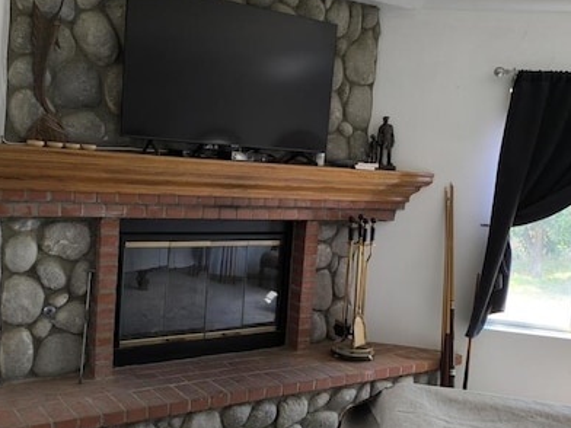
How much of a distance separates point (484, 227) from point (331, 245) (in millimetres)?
929

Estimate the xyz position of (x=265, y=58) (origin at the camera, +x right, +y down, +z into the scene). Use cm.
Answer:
(-11, -84, 331)

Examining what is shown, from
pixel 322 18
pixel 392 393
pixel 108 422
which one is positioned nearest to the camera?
pixel 392 393

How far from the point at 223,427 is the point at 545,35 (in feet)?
9.45

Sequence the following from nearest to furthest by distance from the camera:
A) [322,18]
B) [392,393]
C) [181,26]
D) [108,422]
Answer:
[392,393], [108,422], [181,26], [322,18]

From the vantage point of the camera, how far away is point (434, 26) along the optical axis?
3819mm

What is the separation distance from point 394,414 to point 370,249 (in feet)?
6.81

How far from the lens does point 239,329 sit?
352 cm

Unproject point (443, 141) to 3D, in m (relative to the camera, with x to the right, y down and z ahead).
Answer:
(0.96, -0.44, 3.86)

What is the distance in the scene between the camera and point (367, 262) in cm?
390

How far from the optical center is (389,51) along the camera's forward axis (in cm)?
385

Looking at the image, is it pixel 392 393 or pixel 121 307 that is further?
pixel 121 307

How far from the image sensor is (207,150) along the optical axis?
3.16 meters

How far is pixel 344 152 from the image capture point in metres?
3.80

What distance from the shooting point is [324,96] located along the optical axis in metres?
3.56

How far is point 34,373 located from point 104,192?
93 cm

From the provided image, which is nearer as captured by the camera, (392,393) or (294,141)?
(392,393)

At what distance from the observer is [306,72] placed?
3479 mm

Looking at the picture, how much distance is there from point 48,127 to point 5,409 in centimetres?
122

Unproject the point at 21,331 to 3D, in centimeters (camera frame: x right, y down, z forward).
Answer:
(-124, 55, 270)

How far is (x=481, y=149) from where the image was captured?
3.82 metres

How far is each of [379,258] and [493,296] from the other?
700 millimetres

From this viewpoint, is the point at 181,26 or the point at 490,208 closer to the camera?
the point at 181,26
